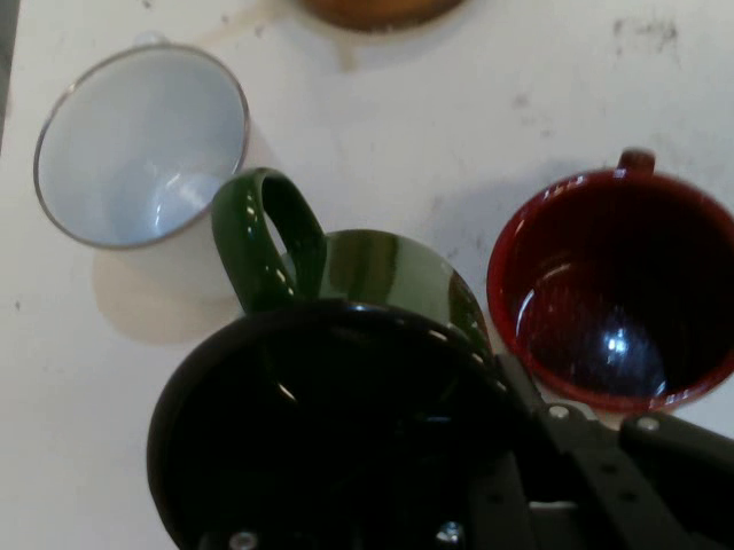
Calculate the distance from the surface at (538, 173) to the surface at (75, 25). Tell me briefly.
About 341 mm.
Range to the red mug @ (615, 297)? Tell me briefly.
About 350 mm.
In this picture, how far from the camera is the white mug? Tell me briefly.
Maybe 390 mm.
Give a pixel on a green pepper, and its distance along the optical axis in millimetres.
I can't answer that: there isn't a green pepper in the photo.
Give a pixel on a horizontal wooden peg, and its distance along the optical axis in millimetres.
I don't see any horizontal wooden peg in this image.
